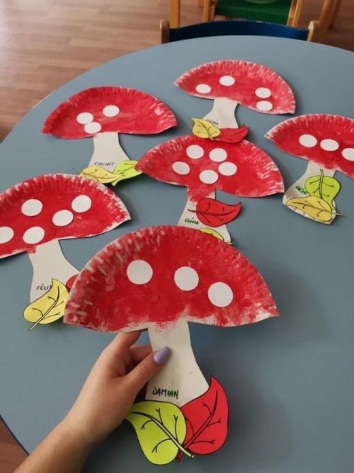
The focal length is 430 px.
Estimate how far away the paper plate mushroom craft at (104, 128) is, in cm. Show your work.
Opposite edges: (53, 109), (140, 174)
Real size: about 23.2 cm
Size in the image = sqrt((140 - 53)^2 + (174 - 109)^2) = 109 px
Depth = focal length * real size / size in the image = 430 * 23.2 / 109 = 91.5 cm
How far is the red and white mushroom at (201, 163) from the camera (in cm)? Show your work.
Opposite edges: (139, 169), (275, 162)
Real size: about 26.4 cm
Size in the image = sqrt((275 - 139)^2 + (169 - 162)^2) = 136 px
Depth = focal length * real size / size in the image = 430 * 26.4 / 136 = 83.5 cm
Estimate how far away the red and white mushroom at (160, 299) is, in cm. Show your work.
Opposite edges: (81, 270), (206, 390)
Real size: about 26.1 cm
Size in the image = sqrt((206 - 81)^2 + (390 - 270)^2) = 173 px
Depth = focal length * real size / size in the image = 430 * 26.1 / 173 = 64.9 cm
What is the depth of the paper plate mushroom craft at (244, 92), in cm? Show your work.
Opposite edges: (175, 82), (295, 109)
Real size: about 28.7 cm
Size in the image = sqrt((295 - 175)^2 + (109 - 82)^2) = 123 px
Depth = focal length * real size / size in the image = 430 * 28.7 / 123 = 100.3 cm
